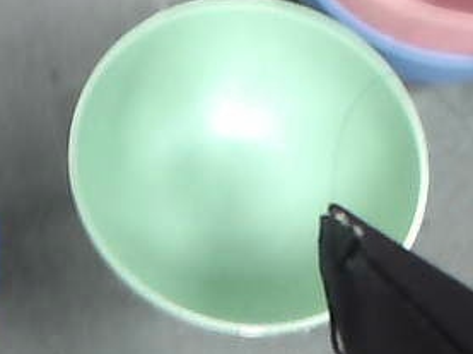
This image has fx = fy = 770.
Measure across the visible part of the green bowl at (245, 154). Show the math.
Physical span ≈ 14.7 cm
Edge pixels: (116, 276), (369, 48)
Span in pixels = √((369 − 116)² + (276 − 48)²) = 341 px
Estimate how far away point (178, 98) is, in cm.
38.4
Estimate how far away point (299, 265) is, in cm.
34.1
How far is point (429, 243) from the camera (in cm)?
38.1
